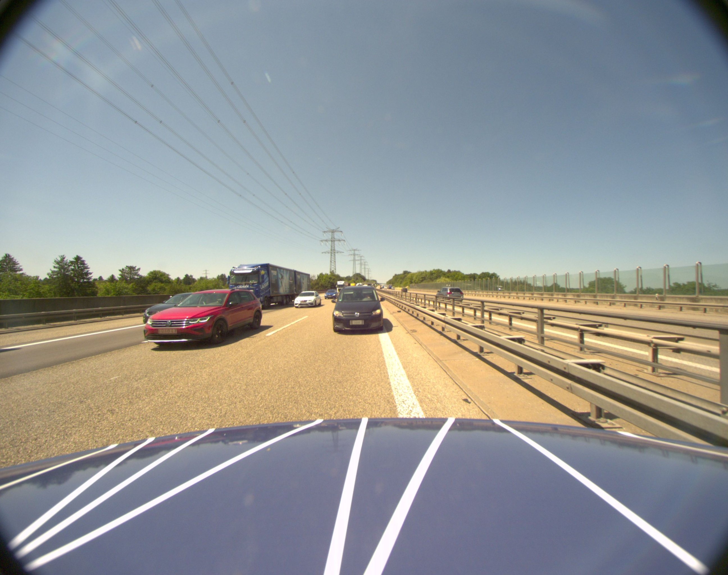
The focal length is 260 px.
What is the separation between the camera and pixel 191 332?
267 inches

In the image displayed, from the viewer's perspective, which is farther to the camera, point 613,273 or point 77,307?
point 613,273

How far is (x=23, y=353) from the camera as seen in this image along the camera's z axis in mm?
7677

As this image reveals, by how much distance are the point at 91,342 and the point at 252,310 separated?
552 centimetres

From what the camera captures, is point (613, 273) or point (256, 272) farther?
point (613, 273)

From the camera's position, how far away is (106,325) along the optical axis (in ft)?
45.0

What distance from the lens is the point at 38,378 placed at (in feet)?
17.3

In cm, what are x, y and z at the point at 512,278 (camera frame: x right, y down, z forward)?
(2439, -205, 4244)

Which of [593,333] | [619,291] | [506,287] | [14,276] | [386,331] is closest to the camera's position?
[593,333]

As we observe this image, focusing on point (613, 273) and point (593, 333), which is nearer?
point (593, 333)

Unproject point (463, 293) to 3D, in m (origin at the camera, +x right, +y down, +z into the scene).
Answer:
(8.53, 0.29, 22.19)

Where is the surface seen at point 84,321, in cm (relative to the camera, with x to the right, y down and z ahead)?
(-1606, 179, 1460)

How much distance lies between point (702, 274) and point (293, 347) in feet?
94.2

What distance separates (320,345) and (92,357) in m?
5.98

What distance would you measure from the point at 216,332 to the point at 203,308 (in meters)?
2.29

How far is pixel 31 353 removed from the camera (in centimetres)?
763

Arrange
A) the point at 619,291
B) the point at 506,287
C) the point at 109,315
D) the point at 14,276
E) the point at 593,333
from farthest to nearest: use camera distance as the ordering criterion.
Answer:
the point at 14,276 > the point at 506,287 > the point at 619,291 > the point at 109,315 > the point at 593,333

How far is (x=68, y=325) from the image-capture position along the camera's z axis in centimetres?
1339

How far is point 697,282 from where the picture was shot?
1851 cm

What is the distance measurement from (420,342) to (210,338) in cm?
593

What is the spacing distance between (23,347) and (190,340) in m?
7.10

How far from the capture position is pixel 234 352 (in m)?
7.07

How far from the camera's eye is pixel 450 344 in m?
6.84
